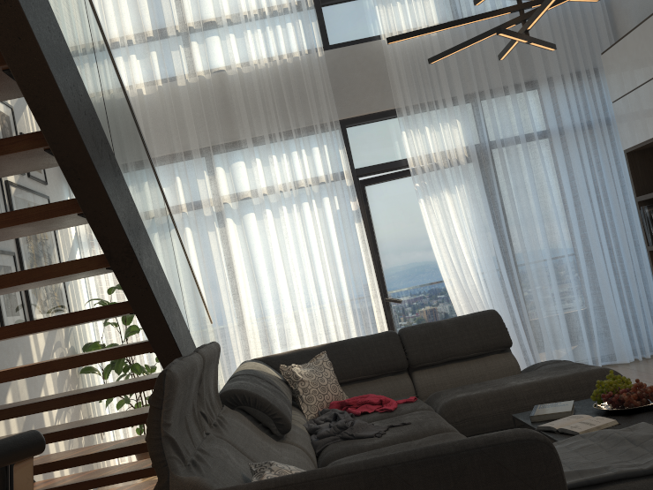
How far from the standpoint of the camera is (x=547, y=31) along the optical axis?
6.62 m

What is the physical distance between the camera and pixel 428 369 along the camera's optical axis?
4788 millimetres

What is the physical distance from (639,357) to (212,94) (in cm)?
412

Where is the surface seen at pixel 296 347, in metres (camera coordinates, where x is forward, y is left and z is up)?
(6.50, 0.25, -0.85)

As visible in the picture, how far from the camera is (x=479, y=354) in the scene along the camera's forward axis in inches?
189

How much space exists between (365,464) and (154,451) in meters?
0.56

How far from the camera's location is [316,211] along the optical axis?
260 inches

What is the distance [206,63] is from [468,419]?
3.88 metres

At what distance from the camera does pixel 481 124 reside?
6531mm

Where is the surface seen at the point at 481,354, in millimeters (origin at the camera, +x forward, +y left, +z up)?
(4840, -948, -671)

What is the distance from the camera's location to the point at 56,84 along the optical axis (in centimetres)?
208

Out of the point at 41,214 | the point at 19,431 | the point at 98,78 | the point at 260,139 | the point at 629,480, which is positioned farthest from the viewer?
the point at 260,139

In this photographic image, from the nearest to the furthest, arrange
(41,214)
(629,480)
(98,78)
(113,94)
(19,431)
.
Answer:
(629,480) < (41,214) < (98,78) < (113,94) < (19,431)

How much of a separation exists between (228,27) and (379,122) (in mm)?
1529

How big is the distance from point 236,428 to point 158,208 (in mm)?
1218

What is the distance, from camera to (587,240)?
21.7ft

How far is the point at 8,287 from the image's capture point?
9.04 feet

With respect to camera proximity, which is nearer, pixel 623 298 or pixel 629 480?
pixel 629 480

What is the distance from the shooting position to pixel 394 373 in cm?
480

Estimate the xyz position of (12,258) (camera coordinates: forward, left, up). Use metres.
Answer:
(4.86, 1.98, -0.08)

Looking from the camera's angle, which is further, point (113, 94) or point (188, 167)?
point (188, 167)

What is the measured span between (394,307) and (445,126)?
1.63m

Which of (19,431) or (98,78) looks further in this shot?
(19,431)
